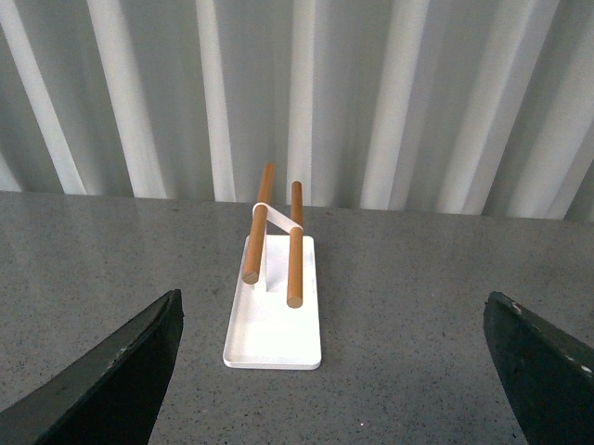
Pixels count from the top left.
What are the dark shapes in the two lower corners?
They look like the fingers of the gripper.
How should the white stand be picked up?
Grip it gently by one of its wooden bars and lift slowly, keeping it level.
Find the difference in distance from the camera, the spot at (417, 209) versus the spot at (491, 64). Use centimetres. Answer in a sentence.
From the camera, the spot at (417, 209) is more distant than the spot at (491, 64) by 17.4 centimeters.
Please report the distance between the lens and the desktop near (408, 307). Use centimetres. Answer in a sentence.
The depth of the desktop near (408, 307) is 49.3 centimeters.
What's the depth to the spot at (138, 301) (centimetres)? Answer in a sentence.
The camera sees the spot at (138, 301) at a depth of 48.2 centimeters.
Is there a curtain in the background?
Yes, a pale pleated curtain hangs across the back.
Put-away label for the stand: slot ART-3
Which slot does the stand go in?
The stand goes in slot ART-3.
